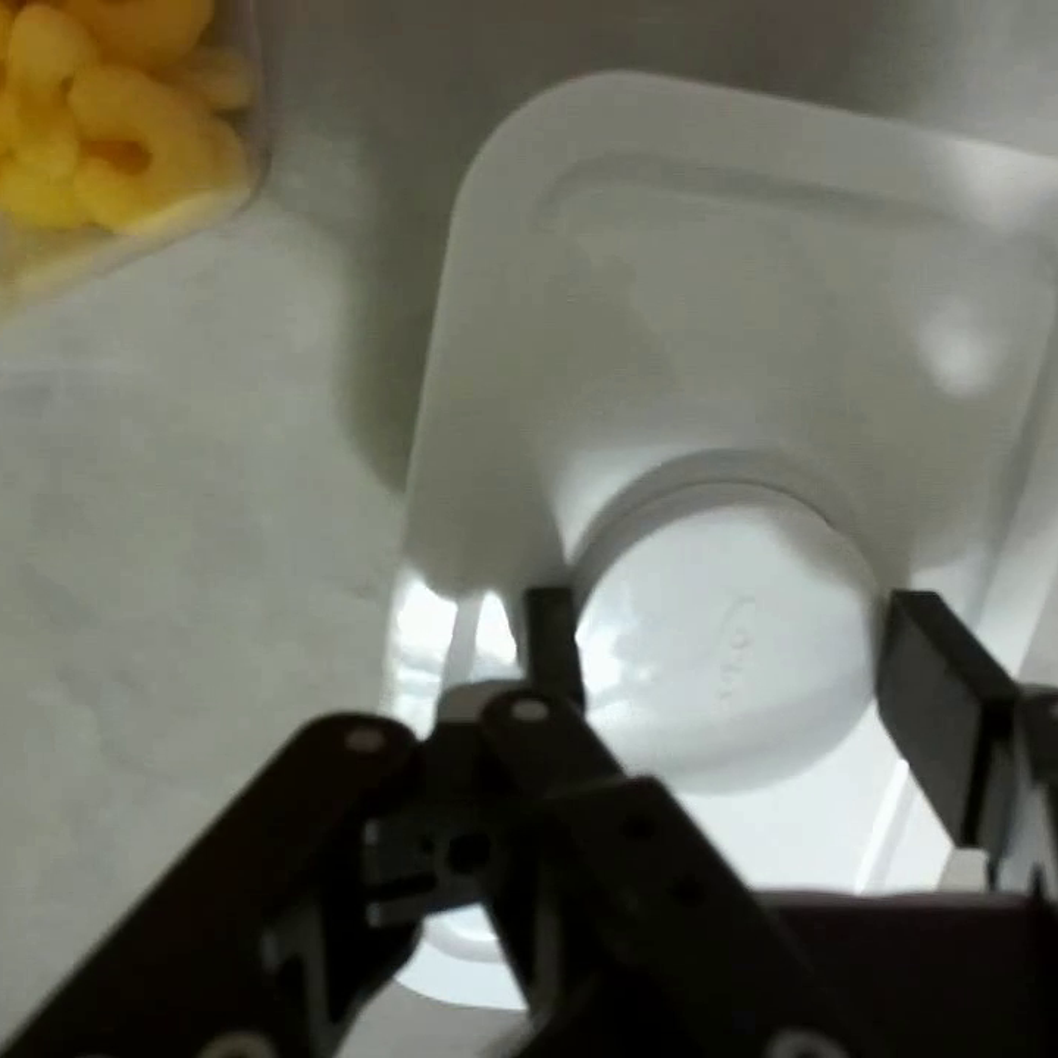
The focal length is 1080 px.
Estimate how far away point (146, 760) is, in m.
0.36
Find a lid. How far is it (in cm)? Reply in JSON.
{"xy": [782, 325], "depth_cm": 15.5}
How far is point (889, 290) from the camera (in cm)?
15.4
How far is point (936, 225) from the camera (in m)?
0.15
